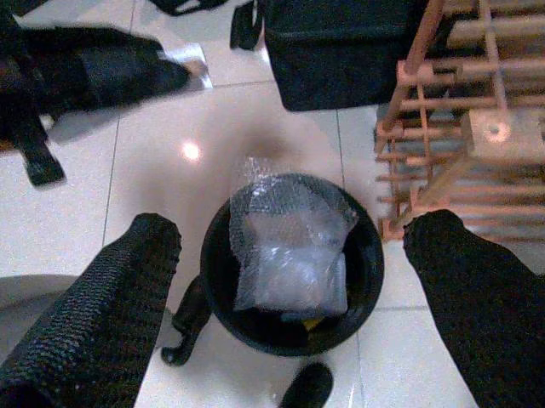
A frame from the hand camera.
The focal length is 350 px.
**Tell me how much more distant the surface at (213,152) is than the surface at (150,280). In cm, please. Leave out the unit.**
67.8

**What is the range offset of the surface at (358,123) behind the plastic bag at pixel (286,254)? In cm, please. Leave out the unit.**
20.2

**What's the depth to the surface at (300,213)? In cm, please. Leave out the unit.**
52.6

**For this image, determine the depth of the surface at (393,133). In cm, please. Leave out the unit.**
63.3

